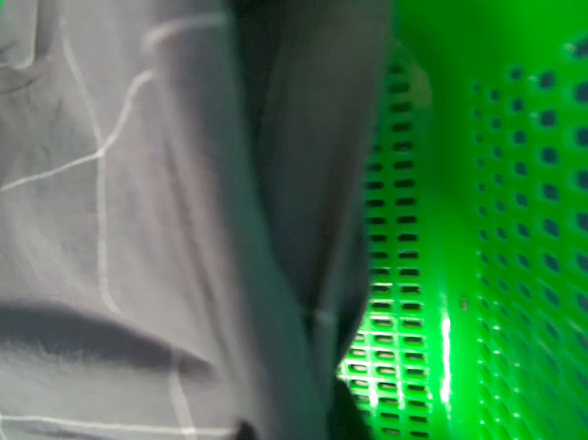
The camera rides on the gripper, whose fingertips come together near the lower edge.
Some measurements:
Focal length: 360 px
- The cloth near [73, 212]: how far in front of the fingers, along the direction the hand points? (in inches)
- 1.4 inches.
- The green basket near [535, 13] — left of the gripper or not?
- No.
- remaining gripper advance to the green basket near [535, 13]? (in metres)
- 0.023 metres.
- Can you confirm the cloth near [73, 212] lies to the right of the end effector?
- No.
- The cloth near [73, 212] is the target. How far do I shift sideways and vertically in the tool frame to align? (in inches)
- Left: 2.6 inches; up: 1.5 inches.
